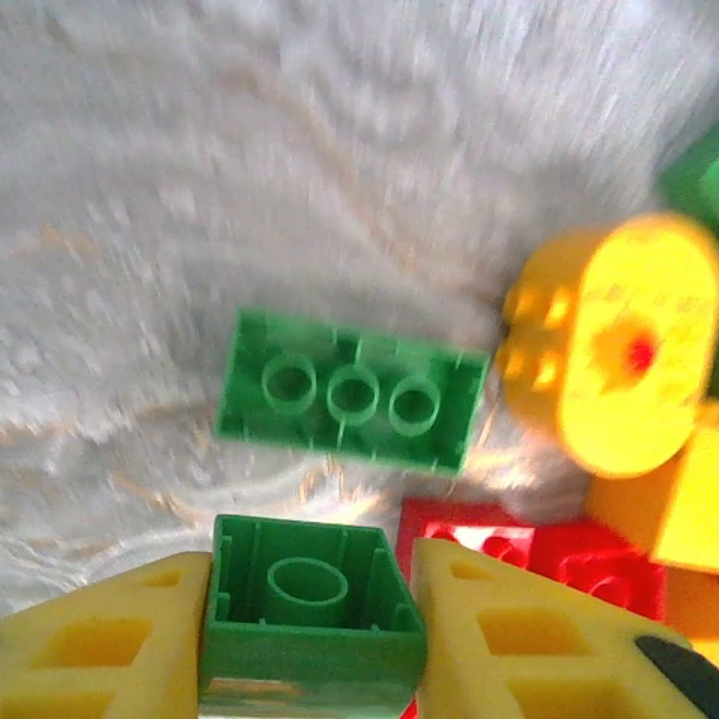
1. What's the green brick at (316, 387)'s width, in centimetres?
That'd be about 3.1 centimetres.
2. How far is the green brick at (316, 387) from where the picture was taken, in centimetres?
Close to 14.4 centimetres.
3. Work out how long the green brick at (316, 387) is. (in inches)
2.5 inches.
